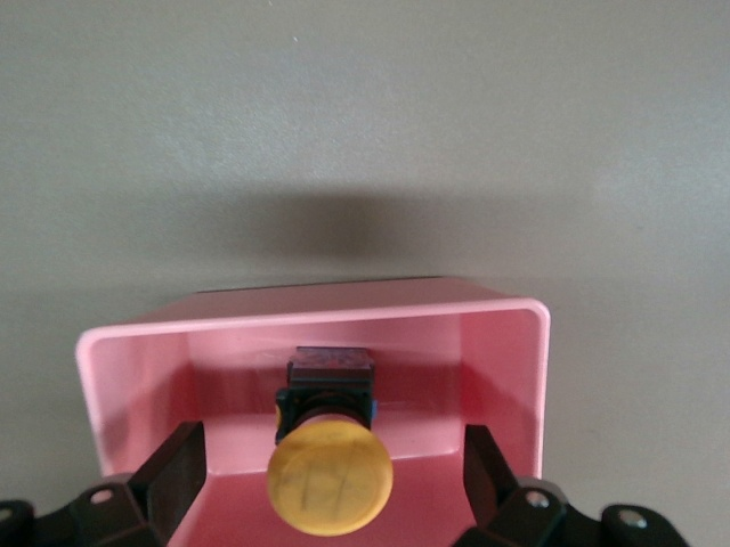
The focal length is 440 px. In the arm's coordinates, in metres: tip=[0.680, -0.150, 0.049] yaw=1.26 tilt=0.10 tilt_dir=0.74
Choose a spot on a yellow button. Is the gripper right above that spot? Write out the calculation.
Yellow button: pixel (331, 467)
Going straight down, the gripper lands at: (338, 435)
Gap right in the picture ≈ -0.003 m
Gap up in the picture ≈ 0.009 m (as if seen from straight overhead; perspective puts the point's pixel below the landing spot)
Picture right, in the arm's axes = (cos(yaw), sin(yaw)) = (cos(1.26), sin(1.26)) = (0.306, 0.952)
Picture up, in the arm's axes = (-sin(yaw), cos(yaw)) = (-0.952, 0.306)
Move = gap right × picture right + gap up × picture up = -0.003 × (0.306, 0.952) + 0.009 × (-0.952, 0.306) = (-0.009, 0.000) m
Goal = tip + move = (0.680, -0.150) + (-0.009, 0.000) = (0.671, -0.150) m
Length of the move = √((-0.009)² + 0.000²) = 0.009 m
Lined up (within 0.02 m)? 0.009 < 0.02, so yes
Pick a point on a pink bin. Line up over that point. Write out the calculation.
Pink bin: pixel (457, 348)
Going straight down, the gripper lands at: (338, 435)
Gap right in the picture ≈ 0.059 m
Gap up in the picture ≈ 0.016 m
Picture right, in the arm's axes = (cos(yaw), sin(yaw)) = (cos(1.26), sin(1.26)) = (0.306, 0.952)
Picture up, in the arm's axes = (-sin(yaw), cos(yaw)) = (-0.952, 0.306)
Move = gap right × picture right + gap up × picture up = 0.059 × (0.306, 0.952) + 0.016 × (-0.952, 0.306) = (0.003, 0.061) m
Goal = tip + move = (0.680, -0.150) + (0.003, 0.061) = (0.683, -0.089) m
Length of the move = √(0.003² + 0.061²) = 0.061 m
Lined up before moving (within 0.02 m)? 0.061 ≥ 0.02, so no
